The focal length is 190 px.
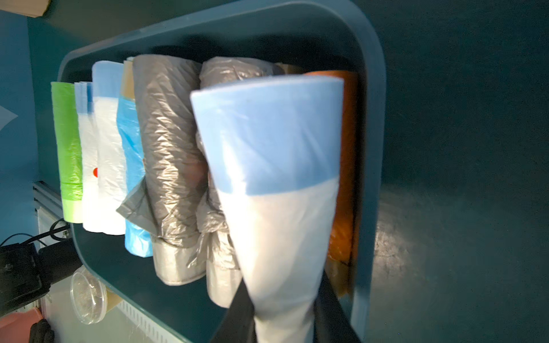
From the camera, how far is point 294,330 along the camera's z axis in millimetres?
71

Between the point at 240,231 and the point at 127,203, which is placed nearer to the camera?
the point at 240,231

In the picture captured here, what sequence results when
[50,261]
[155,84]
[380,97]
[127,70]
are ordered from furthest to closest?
[50,261] → [127,70] → [155,84] → [380,97]

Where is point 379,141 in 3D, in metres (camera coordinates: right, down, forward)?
(0.051, -0.010, 0.092)

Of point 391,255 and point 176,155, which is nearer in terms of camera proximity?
point 176,155

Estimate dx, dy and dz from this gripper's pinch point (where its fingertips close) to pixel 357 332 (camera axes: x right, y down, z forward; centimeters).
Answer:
(4.3, 3.8, 1.5)

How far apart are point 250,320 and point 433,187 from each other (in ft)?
0.51

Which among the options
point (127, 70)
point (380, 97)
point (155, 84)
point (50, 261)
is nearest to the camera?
point (380, 97)

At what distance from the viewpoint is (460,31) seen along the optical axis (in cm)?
12.9

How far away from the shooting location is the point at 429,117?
0.14 m

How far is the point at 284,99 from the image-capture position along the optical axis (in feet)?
0.17

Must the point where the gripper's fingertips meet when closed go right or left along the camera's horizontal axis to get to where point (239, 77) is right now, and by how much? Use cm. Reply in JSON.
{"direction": "left", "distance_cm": 2.4}

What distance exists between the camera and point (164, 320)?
184mm

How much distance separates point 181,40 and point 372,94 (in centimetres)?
14.5

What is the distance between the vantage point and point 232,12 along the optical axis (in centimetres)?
11.6

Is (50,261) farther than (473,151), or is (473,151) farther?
(50,261)

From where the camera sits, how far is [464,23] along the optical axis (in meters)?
0.13

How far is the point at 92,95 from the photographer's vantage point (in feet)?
0.61

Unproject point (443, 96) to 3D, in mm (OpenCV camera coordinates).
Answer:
(121, -45, 136)

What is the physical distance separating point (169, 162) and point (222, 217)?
51 mm

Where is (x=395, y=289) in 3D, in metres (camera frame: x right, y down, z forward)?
(0.103, 0.099, 0.163)

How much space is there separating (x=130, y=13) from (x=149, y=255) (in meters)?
0.30

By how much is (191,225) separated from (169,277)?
0.04 metres

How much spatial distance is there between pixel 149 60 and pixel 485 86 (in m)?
0.22

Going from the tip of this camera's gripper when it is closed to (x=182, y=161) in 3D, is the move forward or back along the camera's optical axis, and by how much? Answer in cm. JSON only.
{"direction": "forward", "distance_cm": 3.4}

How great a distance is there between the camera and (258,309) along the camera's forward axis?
2.70 inches

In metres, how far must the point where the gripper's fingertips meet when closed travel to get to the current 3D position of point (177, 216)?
0.08
